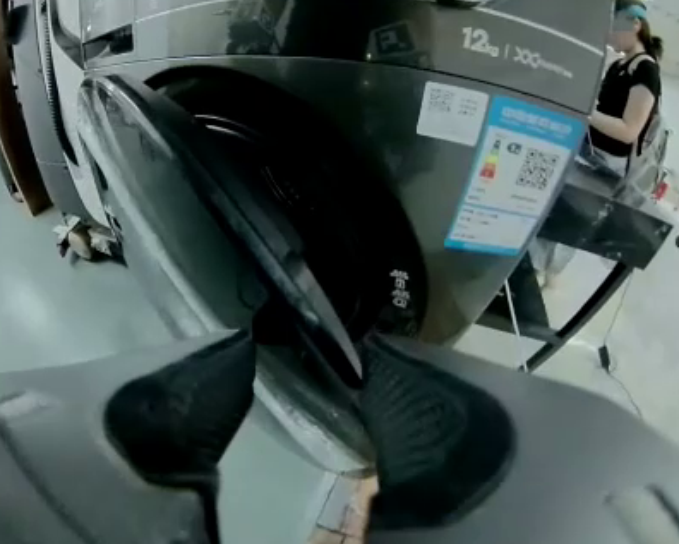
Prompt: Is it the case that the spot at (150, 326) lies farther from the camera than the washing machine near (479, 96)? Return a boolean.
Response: True

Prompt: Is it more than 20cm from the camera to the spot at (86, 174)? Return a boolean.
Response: True

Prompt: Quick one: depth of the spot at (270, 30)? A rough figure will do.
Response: About 12cm.

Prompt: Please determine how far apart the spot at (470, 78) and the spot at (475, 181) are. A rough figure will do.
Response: About 7cm.

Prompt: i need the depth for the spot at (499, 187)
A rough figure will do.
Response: About 16cm.

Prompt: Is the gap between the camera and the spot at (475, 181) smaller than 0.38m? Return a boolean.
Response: True

